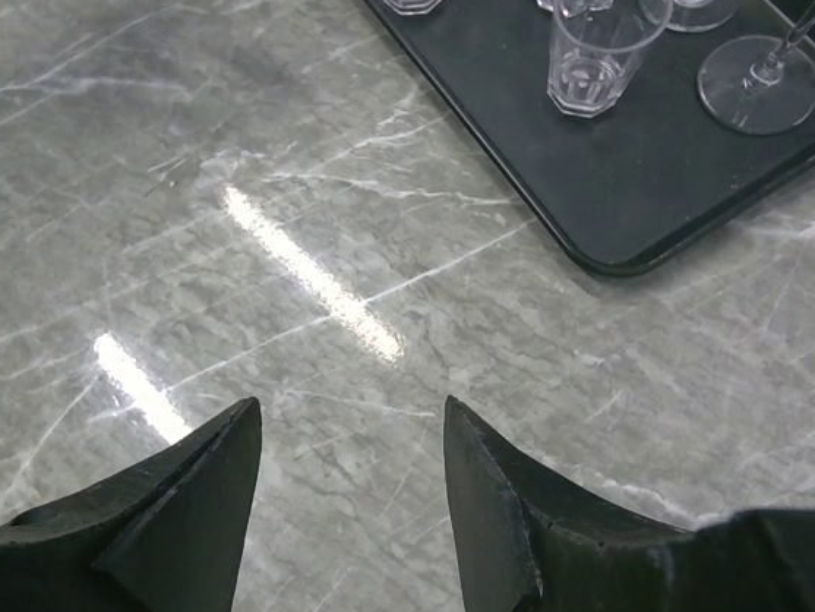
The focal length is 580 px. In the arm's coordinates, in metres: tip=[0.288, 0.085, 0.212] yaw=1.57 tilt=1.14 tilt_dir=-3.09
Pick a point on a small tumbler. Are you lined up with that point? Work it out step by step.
Small tumbler: pixel (581, 90)
Where the gripper would land if lowered straight down: (404, 459)
Offset right in the picture ≈ 0.118 m
Offset up in the picture ≈ 0.232 m
Picture right, in the arm's axes = (cos(yaw), sin(yaw)) = (cos(1.57), sin(1.57)) = (0.001, 1.000)
Picture up, in the arm's axes = (-sin(yaw), cos(yaw)) = (-1.000, 0.001)
Move = offset right × picture right + offset up × picture up = 0.118 × (0.001, 1.000) + 0.232 × (-1.000, 0.001) = (-0.232, 0.118) m
Goal = tip + move = (0.288, 0.085) + (-0.232, 0.118) = (0.056, 0.203) m
Distance to move = √((-0.232)² + 0.118²) = 0.260 m
Lined up (within 0.02 m)? 0.260 ≥ 0.02, so no
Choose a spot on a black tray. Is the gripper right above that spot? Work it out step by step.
Black tray: pixel (629, 183)
Where the gripper would land if lowered straight down: (404, 459)
Offset right in the picture ≈ 0.146 m
Offset up in the picture ≈ 0.172 m
Picture right, in the arm's axes = (cos(yaw), sin(yaw)) = (cos(1.57), sin(1.57)) = (0.001, 1.000)
Picture up, in the arm's axes = (-sin(yaw), cos(yaw)) = (-1.000, 0.001)
Move = offset right × picture right + offset up × picture up = 0.146 × (0.001, 1.000) + 0.172 × (-1.000, 0.001) = (-0.172, 0.146) m
Goal = tip + move = (0.288, 0.085) + (-0.172, 0.146) = (0.116, 0.231) m
Distance to move = √((-0.172)² + 0.146²) = 0.226 m
Lined up (within 0.02 m)? 0.226 ≥ 0.02, so no
